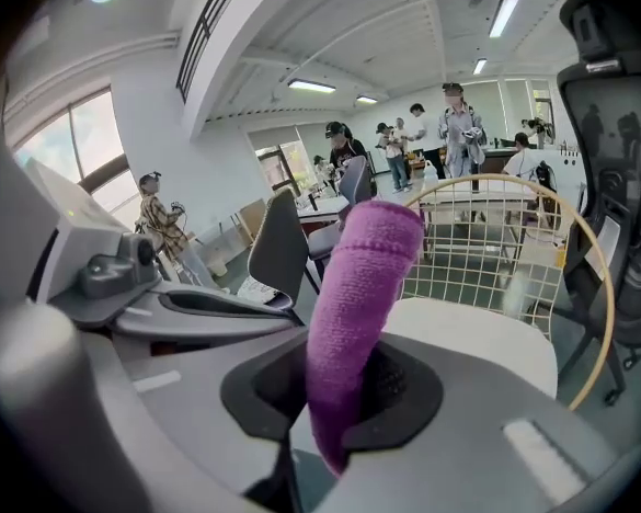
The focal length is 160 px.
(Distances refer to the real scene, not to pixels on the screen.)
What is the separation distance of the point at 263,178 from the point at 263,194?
0.393 metres

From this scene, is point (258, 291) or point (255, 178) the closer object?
point (258, 291)

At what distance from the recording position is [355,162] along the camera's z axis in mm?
821

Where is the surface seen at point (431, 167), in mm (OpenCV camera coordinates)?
(617, -501, 738)

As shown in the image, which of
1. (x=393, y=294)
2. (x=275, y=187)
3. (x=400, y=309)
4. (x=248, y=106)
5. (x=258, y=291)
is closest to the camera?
(x=393, y=294)

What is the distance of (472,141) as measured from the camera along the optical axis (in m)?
0.979

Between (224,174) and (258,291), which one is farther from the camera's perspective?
(224,174)

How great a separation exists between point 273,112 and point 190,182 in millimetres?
2750

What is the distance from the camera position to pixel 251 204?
3.287 meters

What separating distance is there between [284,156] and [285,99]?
1.413 meters

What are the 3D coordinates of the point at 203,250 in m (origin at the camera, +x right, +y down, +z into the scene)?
(-1.964, -0.081, 2.496)

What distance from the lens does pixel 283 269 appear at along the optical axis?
0.620 meters

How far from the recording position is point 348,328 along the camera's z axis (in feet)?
0.220

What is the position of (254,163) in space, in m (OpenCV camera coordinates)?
(-1.507, -2.050, 3.302)

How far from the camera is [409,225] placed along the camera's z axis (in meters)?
0.072

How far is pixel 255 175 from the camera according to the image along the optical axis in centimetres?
337.3

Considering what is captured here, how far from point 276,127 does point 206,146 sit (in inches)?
76.20

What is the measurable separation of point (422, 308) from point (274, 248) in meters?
0.484

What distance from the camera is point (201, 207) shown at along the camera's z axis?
8.666ft

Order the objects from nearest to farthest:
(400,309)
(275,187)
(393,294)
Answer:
(393,294) < (400,309) < (275,187)

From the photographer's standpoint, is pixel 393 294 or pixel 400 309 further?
pixel 400 309

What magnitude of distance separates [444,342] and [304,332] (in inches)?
14.27

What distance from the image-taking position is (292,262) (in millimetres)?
684
